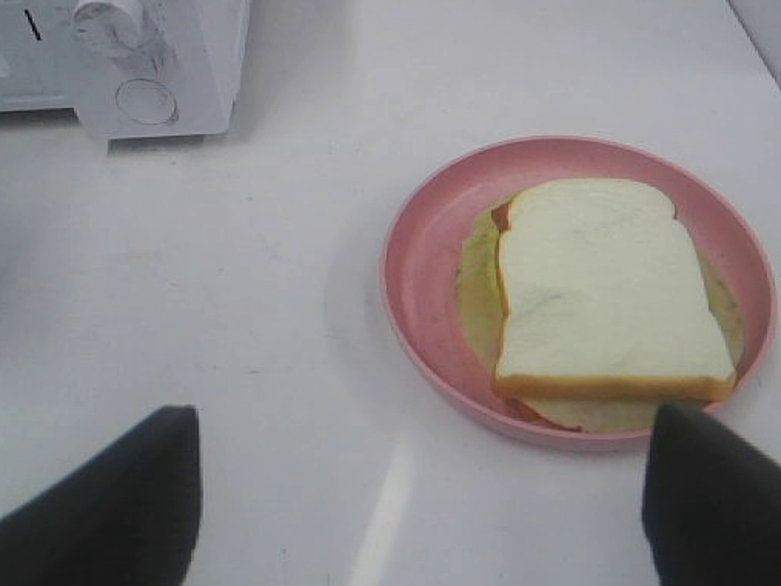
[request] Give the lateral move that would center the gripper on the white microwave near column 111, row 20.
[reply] left 16.5cm
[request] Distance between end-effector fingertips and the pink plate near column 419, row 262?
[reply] 32.9cm
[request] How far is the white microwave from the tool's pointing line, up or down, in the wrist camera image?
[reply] up 4.3cm
